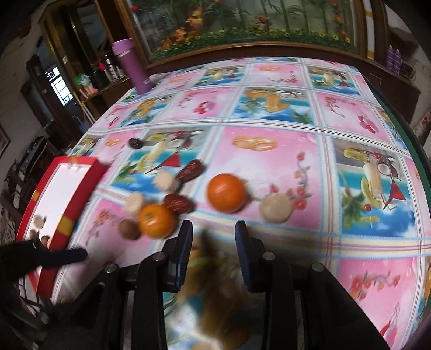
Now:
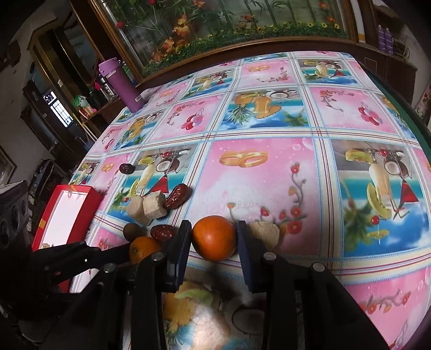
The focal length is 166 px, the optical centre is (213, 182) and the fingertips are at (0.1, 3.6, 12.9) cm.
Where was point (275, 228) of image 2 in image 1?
[286, 201]
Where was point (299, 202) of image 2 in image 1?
[304, 184]
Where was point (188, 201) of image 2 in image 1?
[202, 175]
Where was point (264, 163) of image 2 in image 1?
[274, 149]
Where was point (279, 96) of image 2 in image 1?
[287, 96]
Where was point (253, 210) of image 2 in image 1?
[263, 186]
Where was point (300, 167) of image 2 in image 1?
[305, 156]
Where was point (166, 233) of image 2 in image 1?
[179, 202]
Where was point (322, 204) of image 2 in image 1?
[323, 188]
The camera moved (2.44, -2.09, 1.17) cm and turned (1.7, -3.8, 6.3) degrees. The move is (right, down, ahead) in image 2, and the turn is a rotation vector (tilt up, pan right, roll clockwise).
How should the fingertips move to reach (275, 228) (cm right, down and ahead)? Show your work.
In image 1: (286, 201)
Lens distortion: too large to triangulate
Depth ≈ 10.9 cm
Right of the camera ≈ 4.4 cm
Down from the camera ≈ 3.3 cm
Offset = (right, down, depth) − fingertips = (4.4, 3.3, 10.9) − (0.1, 3.6, 12.9) = (4.3, -0.3, -2.0) cm
If I closed now, would that point be between the fingertips? maybe
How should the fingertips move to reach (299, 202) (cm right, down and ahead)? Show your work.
In image 1: (304, 184)
Lens distortion: too large to triangulate
Depth ≈ 12.6 cm
Right of the camera ≈ 7.3 cm
Down from the camera ≈ 1.7 cm
Offset = (right, down, depth) − fingertips = (7.3, 1.7, 12.6) − (0.1, 3.6, 12.9) = (7.2, -1.9, -0.3) cm
If I closed now, would that point be between the fingertips? no
